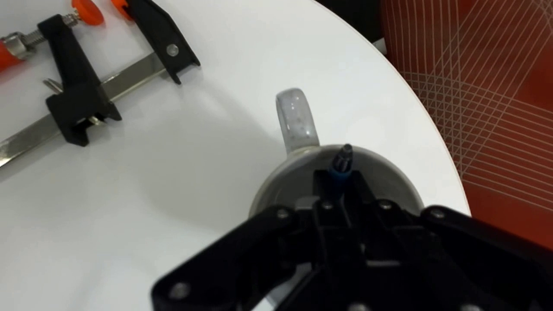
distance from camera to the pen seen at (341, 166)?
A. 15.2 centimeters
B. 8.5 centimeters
A.
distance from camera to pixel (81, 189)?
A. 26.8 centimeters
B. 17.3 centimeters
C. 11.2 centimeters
A.
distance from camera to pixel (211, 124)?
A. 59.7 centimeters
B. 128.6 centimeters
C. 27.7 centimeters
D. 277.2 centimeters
C.
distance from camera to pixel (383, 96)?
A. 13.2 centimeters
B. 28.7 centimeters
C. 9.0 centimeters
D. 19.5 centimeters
B.
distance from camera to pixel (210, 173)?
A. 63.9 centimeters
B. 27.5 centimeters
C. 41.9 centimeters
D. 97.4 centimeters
B.
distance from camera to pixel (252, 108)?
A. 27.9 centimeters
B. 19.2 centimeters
A.
